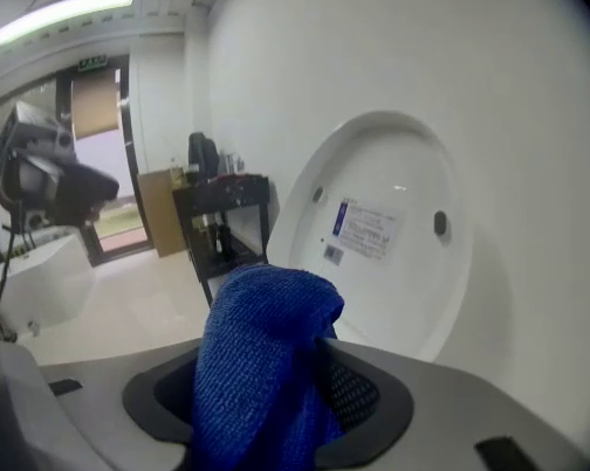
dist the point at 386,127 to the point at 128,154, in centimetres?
255.0
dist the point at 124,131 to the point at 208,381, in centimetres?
272.4
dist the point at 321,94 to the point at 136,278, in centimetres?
225.6
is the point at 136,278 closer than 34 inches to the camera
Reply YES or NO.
NO
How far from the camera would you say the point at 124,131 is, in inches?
54.1
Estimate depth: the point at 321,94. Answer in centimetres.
57.7
